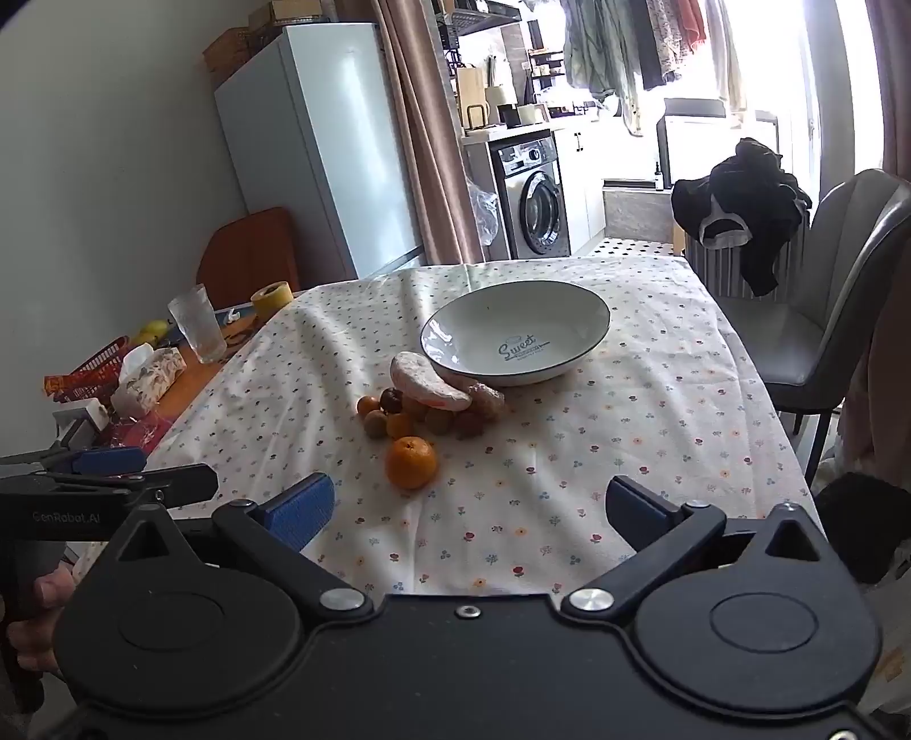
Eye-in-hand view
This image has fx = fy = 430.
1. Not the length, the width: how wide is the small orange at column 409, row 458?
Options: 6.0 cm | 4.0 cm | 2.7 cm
4.0 cm
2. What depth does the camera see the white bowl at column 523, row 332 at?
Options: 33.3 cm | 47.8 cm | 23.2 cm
47.8 cm
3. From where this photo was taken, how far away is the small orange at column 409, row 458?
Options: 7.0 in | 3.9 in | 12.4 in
12.4 in
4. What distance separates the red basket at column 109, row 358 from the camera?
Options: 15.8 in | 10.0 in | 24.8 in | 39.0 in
24.8 in
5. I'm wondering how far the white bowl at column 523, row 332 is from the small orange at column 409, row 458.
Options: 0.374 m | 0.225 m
0.225 m
